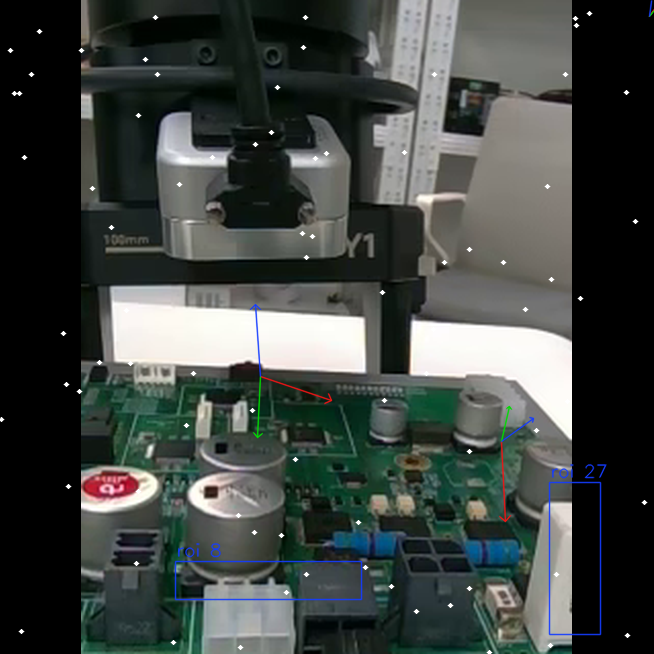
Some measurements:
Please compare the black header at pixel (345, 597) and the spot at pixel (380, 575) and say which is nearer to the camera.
the black header at pixel (345, 597)
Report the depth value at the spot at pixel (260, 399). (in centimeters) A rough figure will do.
approximately 23 cm
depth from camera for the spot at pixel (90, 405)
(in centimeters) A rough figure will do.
approximately 22 cm
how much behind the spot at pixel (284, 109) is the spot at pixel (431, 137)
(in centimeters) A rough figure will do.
approximately 240 cm
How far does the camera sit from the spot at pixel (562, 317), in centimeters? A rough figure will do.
approximately 199 cm
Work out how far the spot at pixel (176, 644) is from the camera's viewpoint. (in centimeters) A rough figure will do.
approximately 13 cm
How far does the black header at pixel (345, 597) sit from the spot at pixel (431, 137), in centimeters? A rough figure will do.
approximately 262 cm
